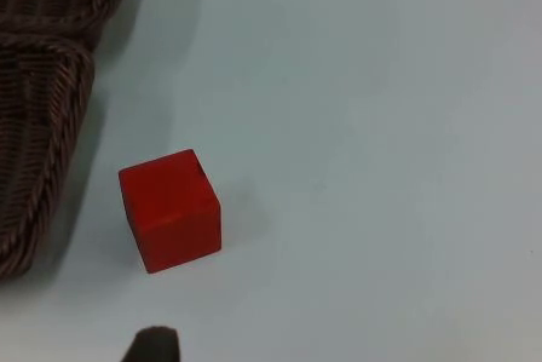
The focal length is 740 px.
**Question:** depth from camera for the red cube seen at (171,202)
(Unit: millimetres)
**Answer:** It's roughly 431 millimetres from the lens.

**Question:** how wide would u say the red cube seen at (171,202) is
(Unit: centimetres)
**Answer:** It measures about 5.2 centimetres.

